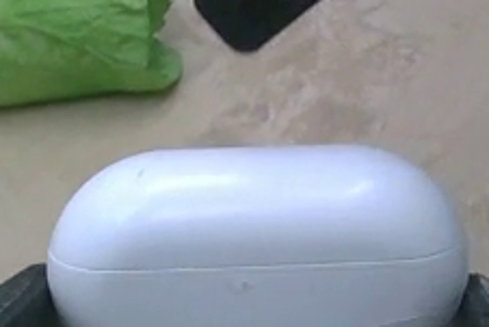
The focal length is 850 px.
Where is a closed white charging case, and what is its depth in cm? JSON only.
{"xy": [256, 263], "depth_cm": 12.4}
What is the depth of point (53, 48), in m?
0.45
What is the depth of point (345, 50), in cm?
48.8
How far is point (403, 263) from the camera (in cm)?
12.6
